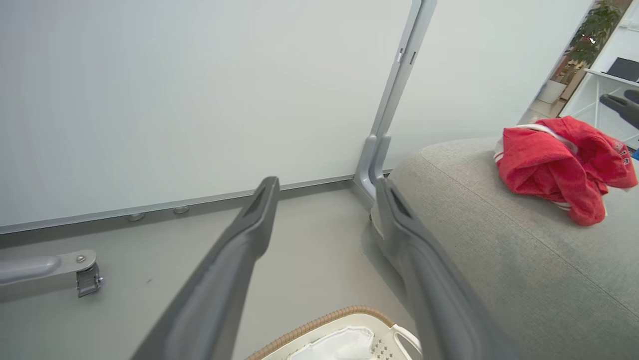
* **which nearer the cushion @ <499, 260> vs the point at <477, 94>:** the cushion @ <499, 260>
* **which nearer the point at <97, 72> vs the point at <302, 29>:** the point at <97, 72>
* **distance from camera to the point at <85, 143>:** 40.8cm
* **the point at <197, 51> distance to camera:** 41.5cm
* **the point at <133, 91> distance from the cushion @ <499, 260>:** 64.6cm
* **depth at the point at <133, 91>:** 40.1cm
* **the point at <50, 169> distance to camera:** 40.1cm
